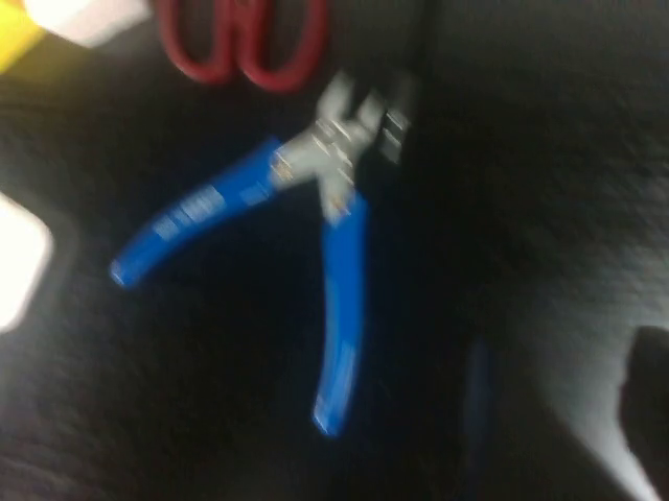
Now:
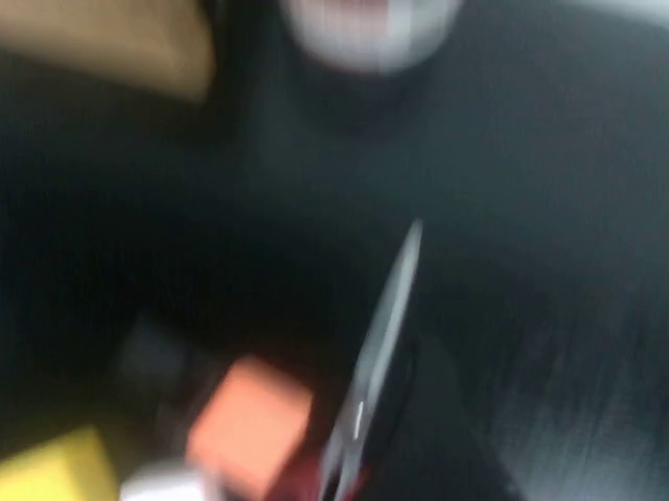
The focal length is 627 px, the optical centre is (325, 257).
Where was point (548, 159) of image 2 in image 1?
out of view
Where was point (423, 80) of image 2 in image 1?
out of view
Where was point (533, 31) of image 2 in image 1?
out of view
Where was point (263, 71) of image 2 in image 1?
out of view
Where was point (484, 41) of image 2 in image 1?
out of view
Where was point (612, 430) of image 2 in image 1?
out of view
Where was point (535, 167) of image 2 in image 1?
out of view
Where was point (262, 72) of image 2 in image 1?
out of view
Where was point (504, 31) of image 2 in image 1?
out of view
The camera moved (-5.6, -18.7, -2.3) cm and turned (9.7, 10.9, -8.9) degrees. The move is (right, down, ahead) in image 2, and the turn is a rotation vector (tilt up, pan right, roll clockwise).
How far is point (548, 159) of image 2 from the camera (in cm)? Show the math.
Same point in image 1: out of view, so can't triangulate
Depth ≈ 28.4 cm
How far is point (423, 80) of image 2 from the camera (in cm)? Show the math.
Same point in image 1: out of view, so can't triangulate
Depth ≈ 28.7 cm
